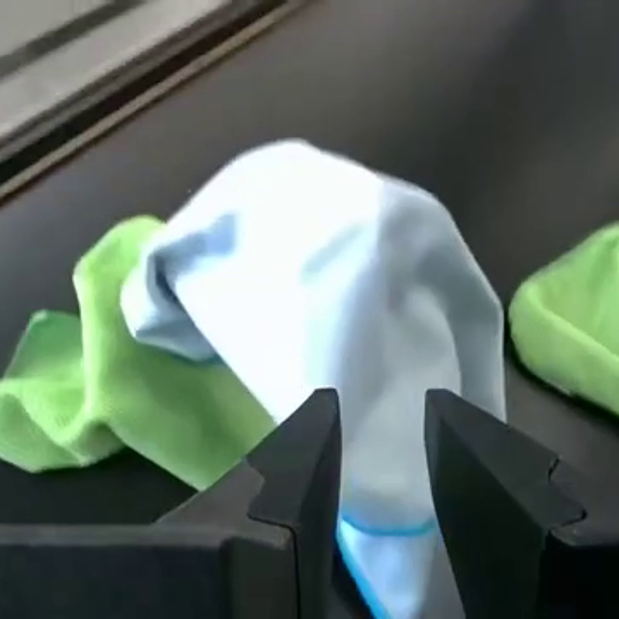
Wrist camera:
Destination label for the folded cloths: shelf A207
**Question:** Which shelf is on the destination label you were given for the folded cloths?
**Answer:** The label says shelf A207.

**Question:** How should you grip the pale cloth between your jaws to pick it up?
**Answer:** Pinch a raised fold, then lift.

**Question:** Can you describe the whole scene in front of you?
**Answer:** A crumpled pale blue cloth with a brighter blue edge lies on a dark surface, partly between my black gripper jaws. Bright green fabric is bunched up on the left, and more green fabric is partly in view at the right edge. A light-coloured strip with a dark line beside it runs across the top left corner.

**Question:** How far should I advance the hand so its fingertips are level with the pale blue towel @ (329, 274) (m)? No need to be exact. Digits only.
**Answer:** 0.11

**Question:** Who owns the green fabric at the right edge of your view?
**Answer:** I can't tell who owns it from a photo.

